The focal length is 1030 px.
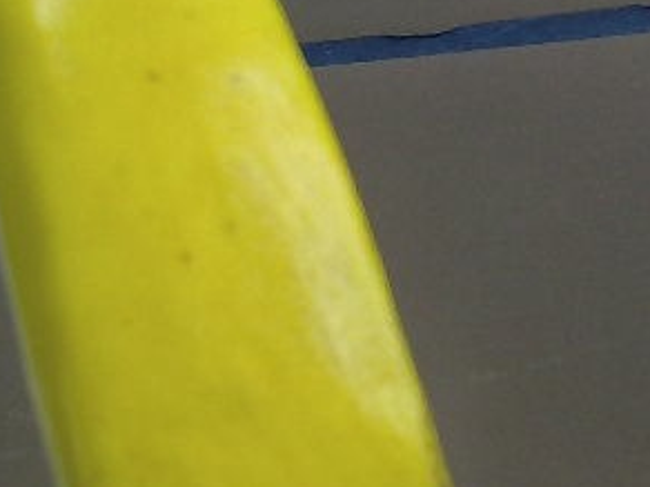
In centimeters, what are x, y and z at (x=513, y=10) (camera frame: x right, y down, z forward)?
(6.6, -8.3, 37.9)

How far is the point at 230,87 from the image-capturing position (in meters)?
0.13

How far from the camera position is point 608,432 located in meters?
0.35

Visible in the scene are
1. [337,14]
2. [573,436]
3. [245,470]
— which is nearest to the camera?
[245,470]

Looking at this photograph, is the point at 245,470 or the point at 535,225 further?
the point at 535,225

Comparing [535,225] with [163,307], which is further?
[535,225]

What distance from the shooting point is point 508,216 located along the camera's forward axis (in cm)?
36.8

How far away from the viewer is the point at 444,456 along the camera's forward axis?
0.36 meters

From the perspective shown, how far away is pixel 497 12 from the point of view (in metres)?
0.38

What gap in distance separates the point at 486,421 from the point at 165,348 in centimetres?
25.7

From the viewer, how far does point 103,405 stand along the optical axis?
0.12 meters

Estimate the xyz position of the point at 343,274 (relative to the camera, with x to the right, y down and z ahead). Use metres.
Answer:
(0.002, 0.004, 0.128)

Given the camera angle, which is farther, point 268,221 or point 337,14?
point 337,14

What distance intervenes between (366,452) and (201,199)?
36 millimetres

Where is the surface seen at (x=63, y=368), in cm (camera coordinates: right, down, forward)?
(-3.2, 1.5, 12.2)

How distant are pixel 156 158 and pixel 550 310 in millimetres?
256

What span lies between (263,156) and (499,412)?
0.25 m

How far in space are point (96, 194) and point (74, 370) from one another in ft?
0.07

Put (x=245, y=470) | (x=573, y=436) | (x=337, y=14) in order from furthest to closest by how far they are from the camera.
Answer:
(x=337, y=14), (x=573, y=436), (x=245, y=470)

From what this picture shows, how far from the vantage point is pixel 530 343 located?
359 millimetres

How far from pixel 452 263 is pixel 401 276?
19 mm

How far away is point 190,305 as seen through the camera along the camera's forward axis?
0.12 meters

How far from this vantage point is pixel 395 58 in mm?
391
